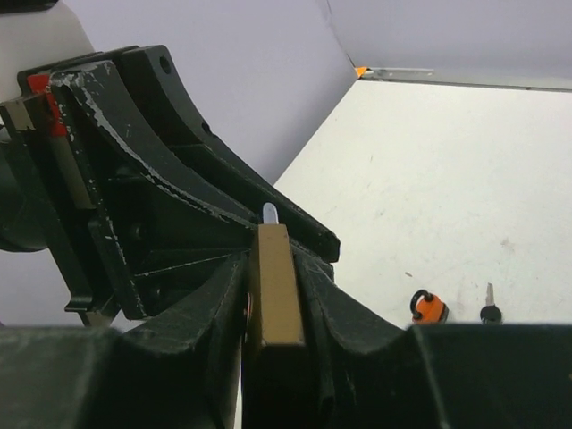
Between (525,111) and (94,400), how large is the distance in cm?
70.1

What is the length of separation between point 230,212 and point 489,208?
49.4 centimetres

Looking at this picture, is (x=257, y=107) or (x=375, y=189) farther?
(x=257, y=107)

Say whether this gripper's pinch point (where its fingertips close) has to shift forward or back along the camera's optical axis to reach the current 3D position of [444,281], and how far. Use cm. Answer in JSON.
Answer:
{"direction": "forward", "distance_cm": 36.4}

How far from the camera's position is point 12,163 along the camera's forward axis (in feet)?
0.394

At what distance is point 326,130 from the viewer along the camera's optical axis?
857 millimetres

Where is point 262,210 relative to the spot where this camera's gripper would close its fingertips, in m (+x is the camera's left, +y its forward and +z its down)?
(0.004, 0.014, -0.020)

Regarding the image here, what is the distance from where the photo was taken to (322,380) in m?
0.079

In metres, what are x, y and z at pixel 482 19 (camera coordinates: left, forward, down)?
(-0.312, 0.616, -0.310)

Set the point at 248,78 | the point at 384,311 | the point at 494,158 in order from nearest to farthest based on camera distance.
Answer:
the point at 384,311 < the point at 494,158 < the point at 248,78

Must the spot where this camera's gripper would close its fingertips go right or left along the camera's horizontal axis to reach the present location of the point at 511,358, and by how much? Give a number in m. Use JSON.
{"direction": "right", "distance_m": 0.025}

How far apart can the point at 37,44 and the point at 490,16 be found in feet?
2.207

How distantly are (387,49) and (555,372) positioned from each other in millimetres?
888

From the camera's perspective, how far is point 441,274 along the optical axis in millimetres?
521

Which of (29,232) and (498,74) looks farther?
(498,74)

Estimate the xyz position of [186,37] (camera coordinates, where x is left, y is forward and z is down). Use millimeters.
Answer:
(180, 695, -319)

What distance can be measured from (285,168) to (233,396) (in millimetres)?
821

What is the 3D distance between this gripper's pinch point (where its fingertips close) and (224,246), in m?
0.019

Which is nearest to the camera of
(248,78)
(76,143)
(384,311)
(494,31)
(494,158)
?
(76,143)

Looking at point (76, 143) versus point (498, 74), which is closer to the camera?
point (76, 143)

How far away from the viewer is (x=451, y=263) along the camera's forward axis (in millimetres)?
523

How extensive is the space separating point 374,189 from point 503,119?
225 millimetres

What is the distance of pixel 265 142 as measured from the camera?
866 mm

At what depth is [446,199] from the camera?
1.917 ft

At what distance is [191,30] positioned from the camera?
0.697 meters

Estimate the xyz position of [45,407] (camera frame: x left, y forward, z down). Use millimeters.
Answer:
(19, 29, 15)

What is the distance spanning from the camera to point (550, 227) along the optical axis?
47.7 centimetres
